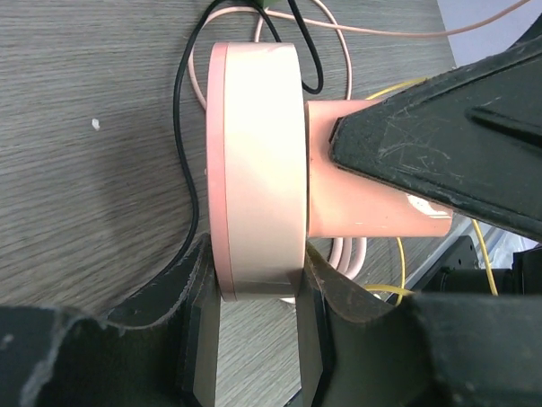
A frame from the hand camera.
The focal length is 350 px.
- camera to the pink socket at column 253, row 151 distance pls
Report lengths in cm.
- Estimated at 9.6cm.
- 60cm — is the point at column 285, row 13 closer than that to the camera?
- Yes
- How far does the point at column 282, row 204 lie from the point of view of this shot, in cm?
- I'd estimate 9.8cm.
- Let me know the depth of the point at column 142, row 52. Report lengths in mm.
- The point at column 142, row 52 sits about 193mm away.
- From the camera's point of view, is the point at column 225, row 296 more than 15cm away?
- No
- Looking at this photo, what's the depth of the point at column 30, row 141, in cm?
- Maybe 15.1cm.
